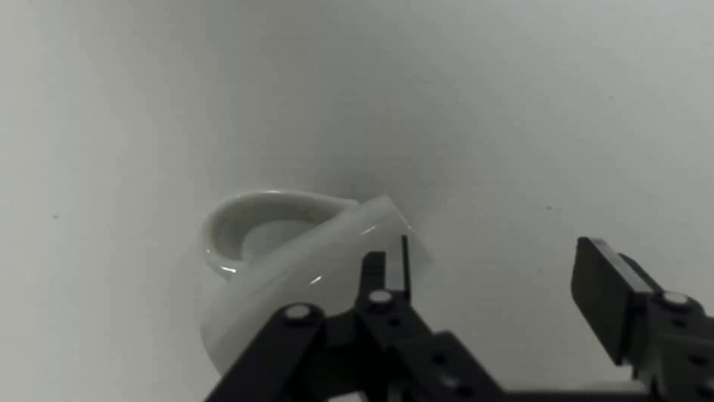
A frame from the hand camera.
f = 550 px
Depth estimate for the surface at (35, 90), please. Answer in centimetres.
From the viewpoint of this photo, the surface at (35, 90) is 27.0 centimetres away.
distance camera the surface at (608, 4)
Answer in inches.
Measured from the camera, the surface at (608, 4) is 10.2 inches away.
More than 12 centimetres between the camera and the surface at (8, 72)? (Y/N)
Y.
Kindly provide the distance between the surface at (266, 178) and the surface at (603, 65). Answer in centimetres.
The vector from the surface at (266, 178) to the surface at (603, 65) has a length of 17.9 centimetres.
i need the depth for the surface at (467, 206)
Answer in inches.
Relative to the camera, the surface at (467, 206) sits at a depth of 11.4 inches.
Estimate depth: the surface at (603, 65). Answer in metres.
The surface at (603, 65) is at a depth of 0.268 metres.
